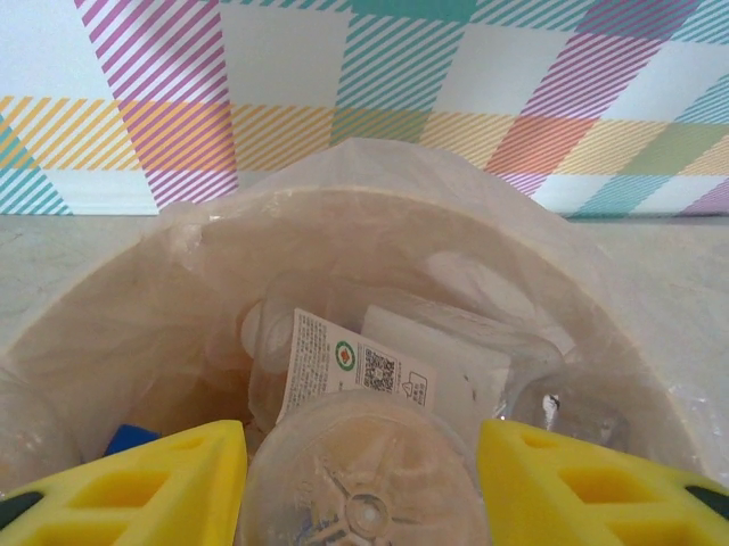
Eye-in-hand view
nearer to lens (the point at [640, 296] / the point at [453, 289]) = The point at [640, 296]
the point at [229, 465] → the point at [165, 283] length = 4.7 in
distance from camera to the point at [684, 130] = 18.5 in
